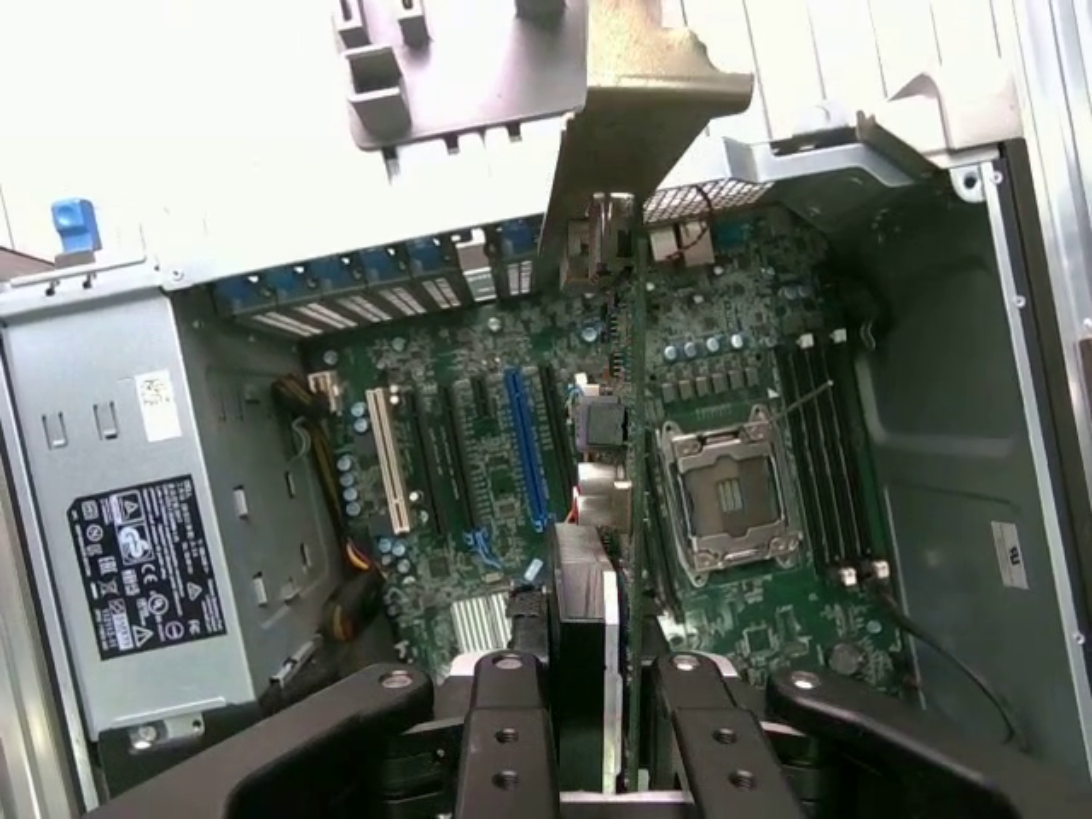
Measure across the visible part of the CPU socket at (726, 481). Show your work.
Real size ≈ 8.2 cm
Endpoints: (716, 431), (743, 563)
Size in pixels = √((743 − 716)² + (563 − 431)²) = 135 px
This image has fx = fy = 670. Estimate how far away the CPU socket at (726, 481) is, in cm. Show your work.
Distance from the camera = focal length × real size ÷ size in pixels = 670 × 8.2 ÷ 135 = 40.7 cm
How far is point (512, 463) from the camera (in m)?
0.407
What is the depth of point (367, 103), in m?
0.383
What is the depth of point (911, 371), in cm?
35.8
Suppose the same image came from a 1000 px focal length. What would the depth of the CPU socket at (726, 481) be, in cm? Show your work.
Distance from the camera = focal length × real size ÷ size in pixels = 1000 × 8.2 ÷ 135 = 60.7 cm
